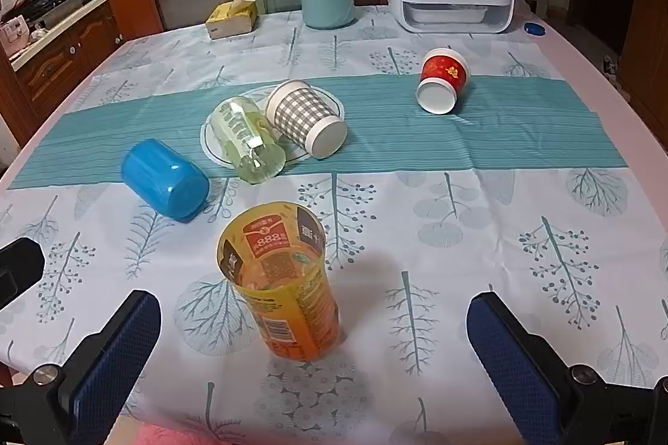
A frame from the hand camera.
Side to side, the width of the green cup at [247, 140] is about 82 mm.
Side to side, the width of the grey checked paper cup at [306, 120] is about 74 mm.
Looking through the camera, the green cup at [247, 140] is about 494 mm away.
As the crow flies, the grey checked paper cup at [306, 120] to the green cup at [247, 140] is 87 mm.
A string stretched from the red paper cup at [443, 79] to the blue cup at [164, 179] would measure 446 mm.
